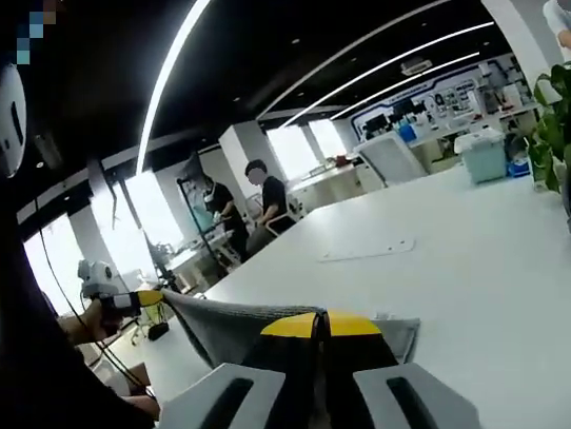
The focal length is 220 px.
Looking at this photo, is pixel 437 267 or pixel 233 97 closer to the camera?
pixel 437 267

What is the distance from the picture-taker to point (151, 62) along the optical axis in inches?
69.57

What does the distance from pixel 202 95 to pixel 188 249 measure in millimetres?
2401

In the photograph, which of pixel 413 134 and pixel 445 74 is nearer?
pixel 413 134

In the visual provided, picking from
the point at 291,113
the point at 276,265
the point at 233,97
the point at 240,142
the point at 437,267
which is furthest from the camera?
the point at 291,113

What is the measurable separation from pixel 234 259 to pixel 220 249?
0.759 ft

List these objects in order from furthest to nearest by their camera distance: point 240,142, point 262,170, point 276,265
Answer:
1. point 240,142
2. point 262,170
3. point 276,265

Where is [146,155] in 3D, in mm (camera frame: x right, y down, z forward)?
(-3017, -1225, 3994)

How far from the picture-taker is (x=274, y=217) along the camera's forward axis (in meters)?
2.460

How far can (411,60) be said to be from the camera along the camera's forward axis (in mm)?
4145

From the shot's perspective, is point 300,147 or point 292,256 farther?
point 300,147

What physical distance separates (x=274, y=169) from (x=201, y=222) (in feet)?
10.248

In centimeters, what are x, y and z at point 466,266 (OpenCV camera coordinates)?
(29.4, 8.9, 27.1)

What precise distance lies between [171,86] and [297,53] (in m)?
2.003

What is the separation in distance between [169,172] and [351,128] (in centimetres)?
469.5

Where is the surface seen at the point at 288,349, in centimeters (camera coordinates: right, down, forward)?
(0.0, 5.0, 7.2)

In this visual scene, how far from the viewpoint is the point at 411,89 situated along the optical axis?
4.632m

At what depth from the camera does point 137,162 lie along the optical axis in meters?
3.489

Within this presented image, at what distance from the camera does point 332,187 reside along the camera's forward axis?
3.584 meters

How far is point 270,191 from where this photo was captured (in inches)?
98.99

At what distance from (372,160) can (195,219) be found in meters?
1.633

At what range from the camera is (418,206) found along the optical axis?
611 millimetres

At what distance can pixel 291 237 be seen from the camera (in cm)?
102.2
